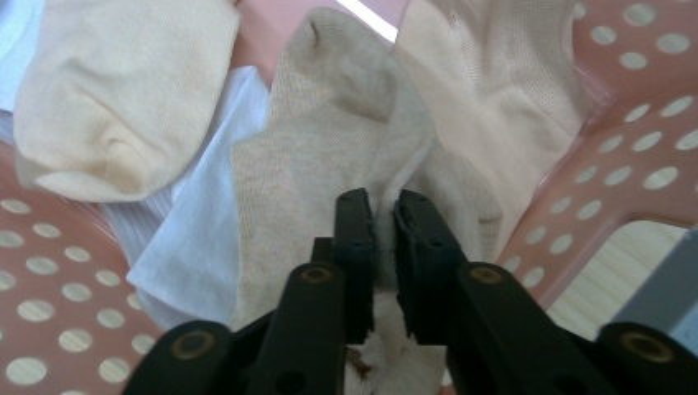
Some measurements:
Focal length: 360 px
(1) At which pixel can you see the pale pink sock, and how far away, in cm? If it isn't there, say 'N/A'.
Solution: 494,91, 15.0 centimeters
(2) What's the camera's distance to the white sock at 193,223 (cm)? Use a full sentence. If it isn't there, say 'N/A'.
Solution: The camera sees the white sock at 193,223 at a depth of 12.9 centimeters.
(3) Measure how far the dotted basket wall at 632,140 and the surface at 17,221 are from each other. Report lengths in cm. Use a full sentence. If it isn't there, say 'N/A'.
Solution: The distance of the dotted basket wall at 632,140 from the surface at 17,221 is about 22.7 centimeters.
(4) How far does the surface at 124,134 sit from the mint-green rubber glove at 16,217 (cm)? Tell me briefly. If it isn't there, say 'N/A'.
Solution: N/A
